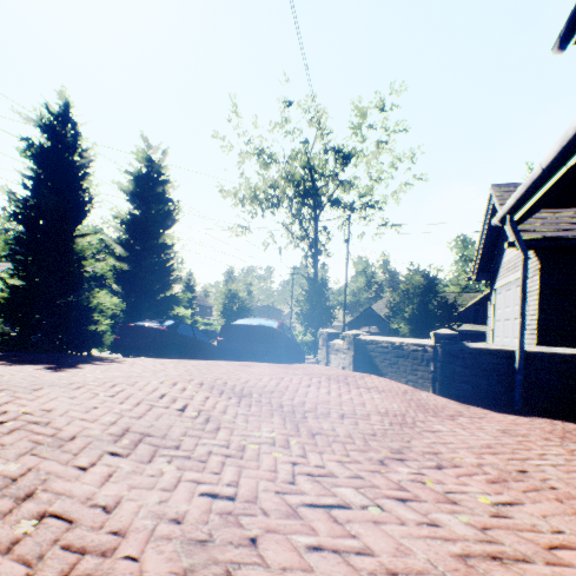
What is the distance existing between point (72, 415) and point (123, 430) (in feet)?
2.43

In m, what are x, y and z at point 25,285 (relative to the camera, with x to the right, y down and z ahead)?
(-10.37, -0.04, 14.88)

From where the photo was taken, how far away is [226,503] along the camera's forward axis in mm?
2311

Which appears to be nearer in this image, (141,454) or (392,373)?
(141,454)

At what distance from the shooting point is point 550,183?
5211 millimetres

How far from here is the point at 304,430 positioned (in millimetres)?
3938

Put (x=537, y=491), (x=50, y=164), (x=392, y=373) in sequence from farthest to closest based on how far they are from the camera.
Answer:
(x=50, y=164) → (x=392, y=373) → (x=537, y=491)

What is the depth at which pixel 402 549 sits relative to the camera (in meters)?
1.96

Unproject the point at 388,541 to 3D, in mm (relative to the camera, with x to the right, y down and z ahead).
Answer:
(571, 1445, 2026)

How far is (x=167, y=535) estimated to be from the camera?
6.32 feet

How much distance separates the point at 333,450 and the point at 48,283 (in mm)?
14929

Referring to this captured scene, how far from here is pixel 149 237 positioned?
66.6 ft

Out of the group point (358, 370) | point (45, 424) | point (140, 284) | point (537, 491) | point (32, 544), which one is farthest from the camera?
point (140, 284)

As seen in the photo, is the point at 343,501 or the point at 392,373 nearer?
the point at 343,501

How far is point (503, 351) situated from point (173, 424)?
5.57 metres

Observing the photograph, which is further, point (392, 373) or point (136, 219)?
point (136, 219)

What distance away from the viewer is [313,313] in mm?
31675

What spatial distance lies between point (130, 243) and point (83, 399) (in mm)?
17028

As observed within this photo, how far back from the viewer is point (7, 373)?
18.5ft

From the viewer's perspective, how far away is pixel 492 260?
13.5 m

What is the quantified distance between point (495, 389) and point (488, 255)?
27.1 feet

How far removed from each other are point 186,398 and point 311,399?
5.75 ft

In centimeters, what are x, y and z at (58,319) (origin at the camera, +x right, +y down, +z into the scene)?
(-955, 138, 1556)
